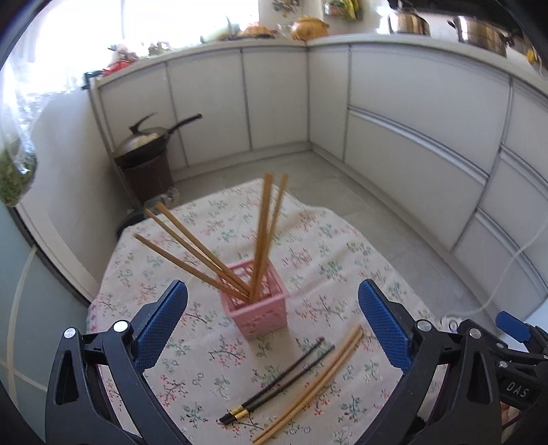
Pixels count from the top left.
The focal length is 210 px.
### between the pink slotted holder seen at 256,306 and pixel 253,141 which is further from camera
Pixel 253,141.

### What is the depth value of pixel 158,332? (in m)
0.074 m.

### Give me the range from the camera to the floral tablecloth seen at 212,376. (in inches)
9.4 in.

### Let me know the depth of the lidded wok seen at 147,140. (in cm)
73.7 cm.

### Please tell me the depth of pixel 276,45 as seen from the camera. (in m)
0.866 m.

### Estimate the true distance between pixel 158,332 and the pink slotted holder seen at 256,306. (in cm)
16.3 cm.

